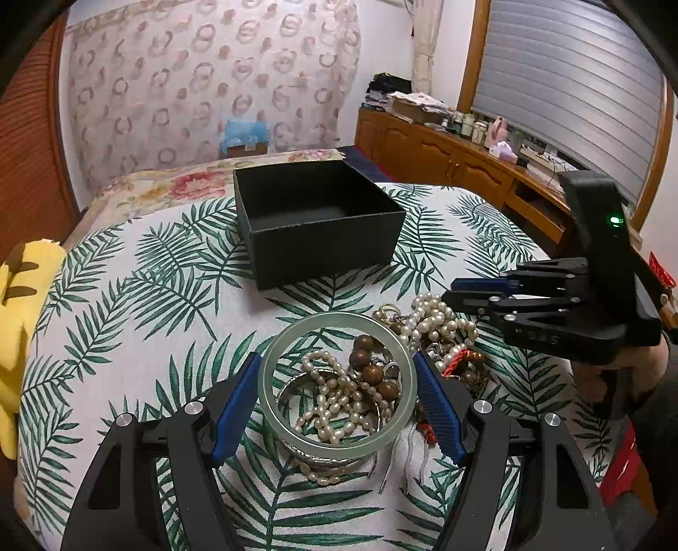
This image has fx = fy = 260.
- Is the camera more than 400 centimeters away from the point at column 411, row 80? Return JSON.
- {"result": false}
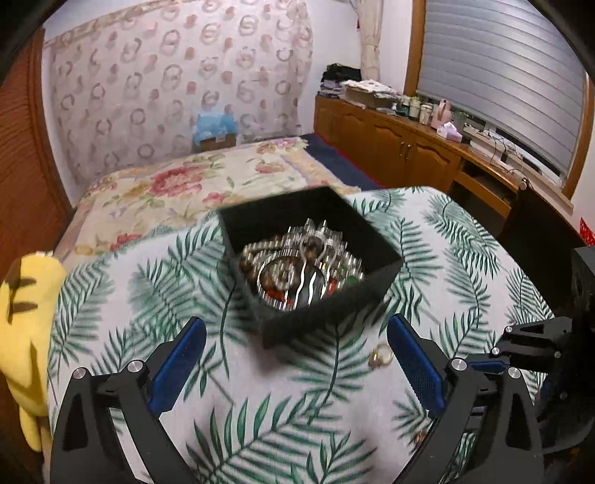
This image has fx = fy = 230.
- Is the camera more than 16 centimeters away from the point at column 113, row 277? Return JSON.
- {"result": true}
